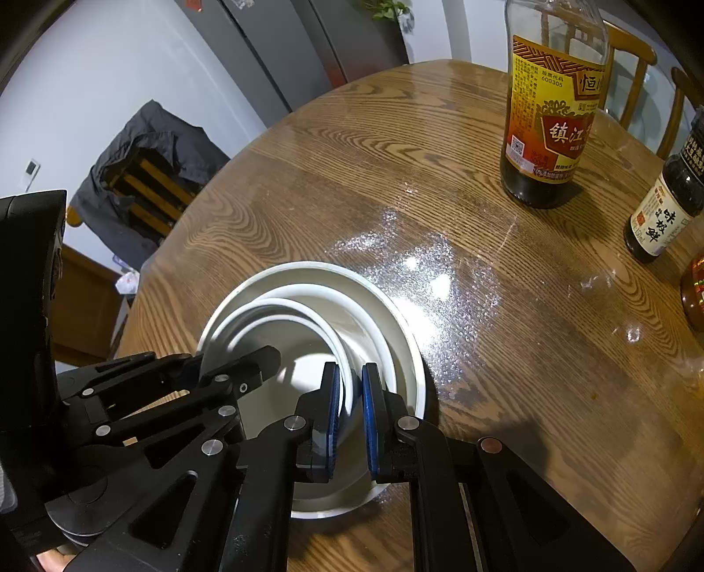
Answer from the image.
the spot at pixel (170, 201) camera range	707 millimetres
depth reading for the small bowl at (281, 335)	154 millimetres
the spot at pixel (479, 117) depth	226 millimetres
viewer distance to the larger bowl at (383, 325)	134 millimetres
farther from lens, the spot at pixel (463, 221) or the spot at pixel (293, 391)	the spot at pixel (463, 221)
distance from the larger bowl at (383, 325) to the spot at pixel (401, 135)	220 millimetres
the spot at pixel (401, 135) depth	245 millimetres
